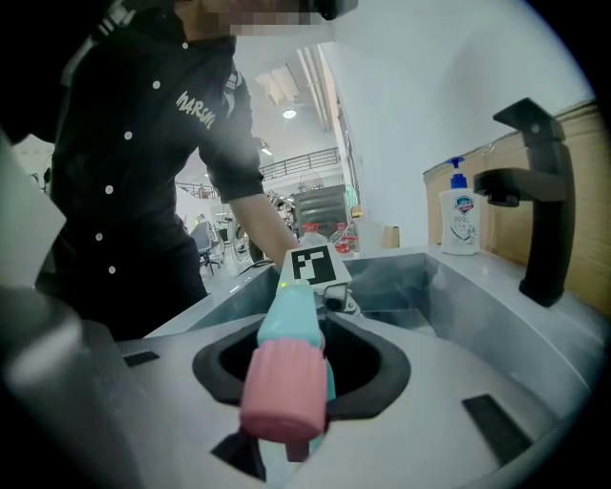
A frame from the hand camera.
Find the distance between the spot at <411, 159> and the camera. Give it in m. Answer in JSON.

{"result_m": 0.465}

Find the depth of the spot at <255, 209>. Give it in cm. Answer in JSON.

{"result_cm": 29.4}

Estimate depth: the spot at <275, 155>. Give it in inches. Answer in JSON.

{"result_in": 205.8}

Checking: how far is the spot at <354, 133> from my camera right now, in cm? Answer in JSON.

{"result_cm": 151.2}

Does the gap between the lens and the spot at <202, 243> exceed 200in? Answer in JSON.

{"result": false}

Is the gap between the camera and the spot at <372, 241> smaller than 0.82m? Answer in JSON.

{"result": false}

